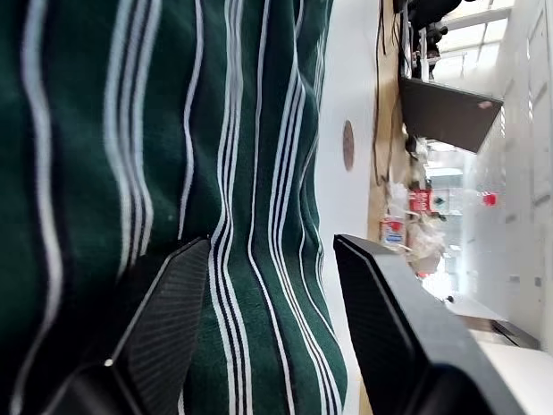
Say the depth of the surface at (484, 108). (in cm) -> The surface at (484, 108) is at a depth of 75.6 cm.
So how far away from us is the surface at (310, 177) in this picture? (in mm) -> The estimated depth of the surface at (310, 177) from the camera is 176 mm.
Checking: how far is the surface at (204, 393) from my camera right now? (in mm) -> In camera coordinates, the surface at (204, 393) has a depth of 90 mm.
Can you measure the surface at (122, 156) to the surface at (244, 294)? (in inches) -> As the crow flies, the surface at (122, 156) to the surface at (244, 294) is 2.8 in.
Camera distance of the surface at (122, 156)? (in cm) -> Along the camera's viewing axis, the surface at (122, 156) is 8.1 cm out.
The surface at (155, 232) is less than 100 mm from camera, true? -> Yes
